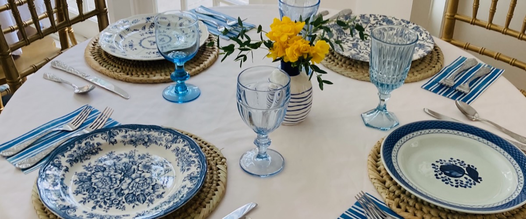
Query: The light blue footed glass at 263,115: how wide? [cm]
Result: 7.6 cm
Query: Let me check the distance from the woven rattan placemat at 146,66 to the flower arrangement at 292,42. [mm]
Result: 414 mm
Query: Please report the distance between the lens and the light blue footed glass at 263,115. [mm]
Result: 1202 mm
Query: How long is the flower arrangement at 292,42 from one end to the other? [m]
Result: 0.280 m
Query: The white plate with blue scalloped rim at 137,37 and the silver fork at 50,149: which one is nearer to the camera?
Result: The silver fork
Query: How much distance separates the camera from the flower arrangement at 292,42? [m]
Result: 1.269 m
